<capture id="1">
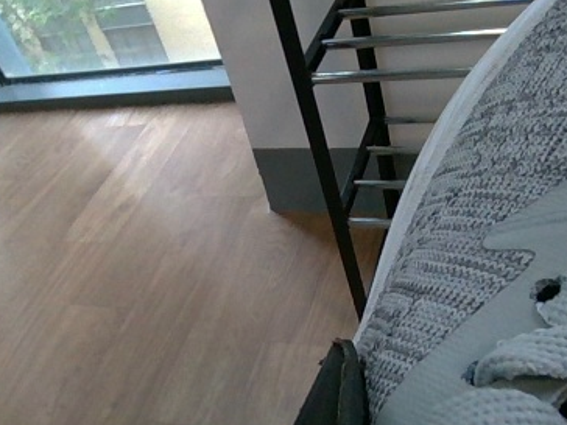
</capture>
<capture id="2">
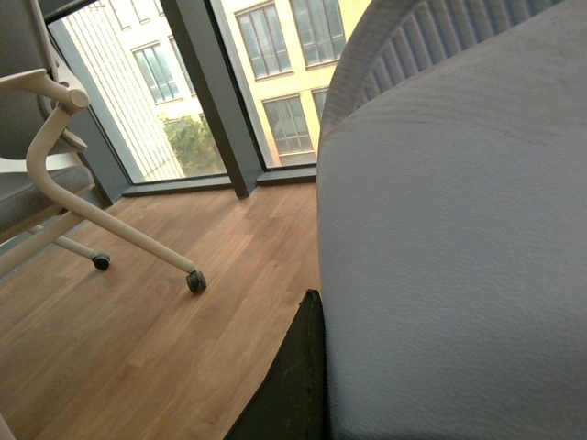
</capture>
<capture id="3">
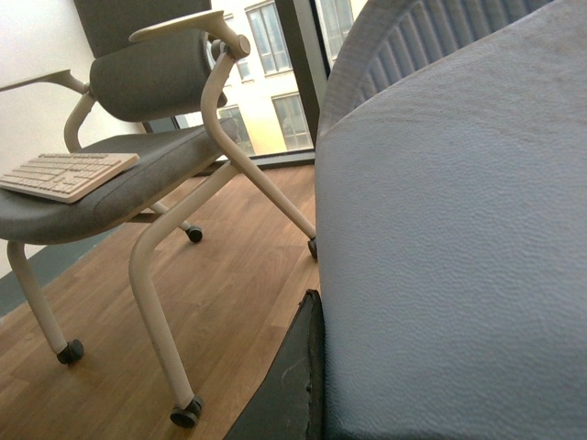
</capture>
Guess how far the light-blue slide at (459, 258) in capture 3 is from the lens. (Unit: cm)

approx. 6.1 cm

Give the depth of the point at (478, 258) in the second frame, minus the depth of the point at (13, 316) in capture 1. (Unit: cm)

-87.8 cm

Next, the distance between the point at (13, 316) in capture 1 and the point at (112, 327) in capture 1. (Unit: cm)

approx. 18.8 cm

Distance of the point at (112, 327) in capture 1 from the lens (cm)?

approx. 86.3 cm

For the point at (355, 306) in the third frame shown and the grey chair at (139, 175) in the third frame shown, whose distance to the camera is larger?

the grey chair at (139, 175) in the third frame shown

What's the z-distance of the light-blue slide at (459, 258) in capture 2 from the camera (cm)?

approx. 6.4 cm

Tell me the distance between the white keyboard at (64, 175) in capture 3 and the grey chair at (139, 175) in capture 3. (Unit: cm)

approx. 16.0 cm

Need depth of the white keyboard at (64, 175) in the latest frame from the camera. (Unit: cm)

approx. 67.4 cm

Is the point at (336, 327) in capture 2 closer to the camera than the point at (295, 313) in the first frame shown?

yes

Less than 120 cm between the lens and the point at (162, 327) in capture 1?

yes

